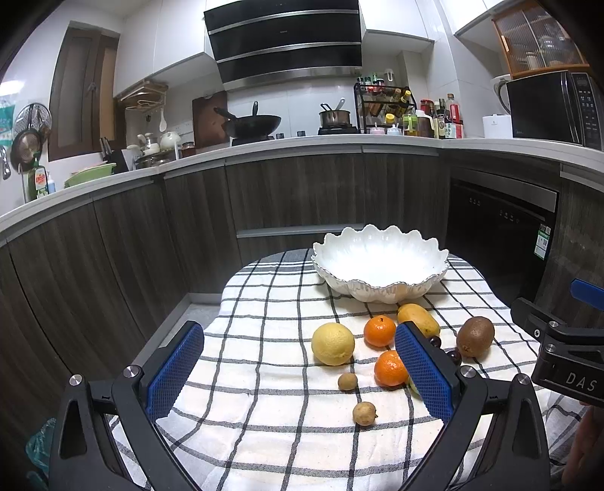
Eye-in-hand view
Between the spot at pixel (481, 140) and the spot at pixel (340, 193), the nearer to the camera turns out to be the spot at pixel (481, 140).
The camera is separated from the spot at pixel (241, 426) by 7.7 inches.
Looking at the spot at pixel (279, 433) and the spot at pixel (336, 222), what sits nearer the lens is the spot at pixel (279, 433).
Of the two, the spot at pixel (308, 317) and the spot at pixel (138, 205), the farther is the spot at pixel (138, 205).
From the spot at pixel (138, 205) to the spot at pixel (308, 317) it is 35.7 inches.
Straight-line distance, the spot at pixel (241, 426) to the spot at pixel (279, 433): 1.7 inches.
